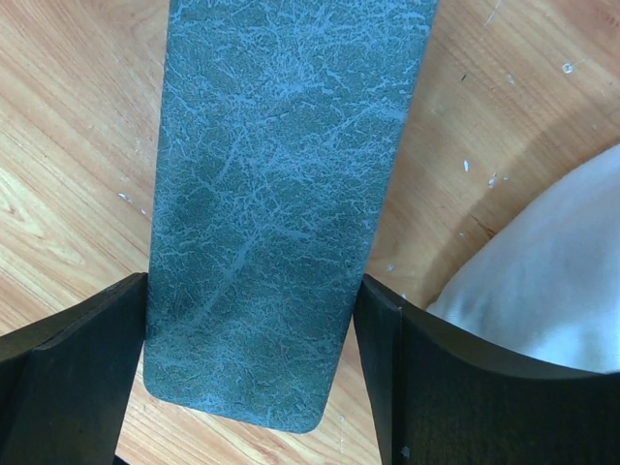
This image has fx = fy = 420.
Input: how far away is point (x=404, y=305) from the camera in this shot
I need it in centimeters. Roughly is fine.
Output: I'd say 11 centimeters.
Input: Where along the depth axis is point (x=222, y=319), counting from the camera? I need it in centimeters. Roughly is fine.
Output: It's 13 centimeters away.
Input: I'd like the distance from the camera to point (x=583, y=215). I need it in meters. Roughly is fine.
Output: Around 0.12 meters.
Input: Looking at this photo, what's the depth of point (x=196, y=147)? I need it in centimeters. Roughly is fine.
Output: Around 11 centimeters.
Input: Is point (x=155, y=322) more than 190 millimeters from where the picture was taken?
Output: no
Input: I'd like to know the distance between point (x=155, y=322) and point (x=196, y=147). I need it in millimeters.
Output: Looks like 58 millimeters.
